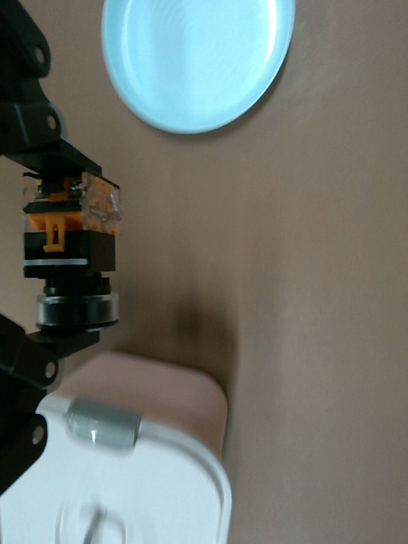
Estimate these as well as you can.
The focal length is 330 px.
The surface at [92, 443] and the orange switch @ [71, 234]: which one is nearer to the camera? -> the orange switch @ [71, 234]
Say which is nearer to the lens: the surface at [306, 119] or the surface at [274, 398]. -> the surface at [306, 119]
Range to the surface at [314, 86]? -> 31.4 cm
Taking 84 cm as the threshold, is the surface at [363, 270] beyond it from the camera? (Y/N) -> N
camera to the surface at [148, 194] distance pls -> 38.2 cm
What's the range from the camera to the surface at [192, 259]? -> 38.9 cm
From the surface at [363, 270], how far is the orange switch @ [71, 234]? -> 31.3 cm
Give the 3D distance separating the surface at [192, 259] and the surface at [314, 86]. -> 21.6 cm
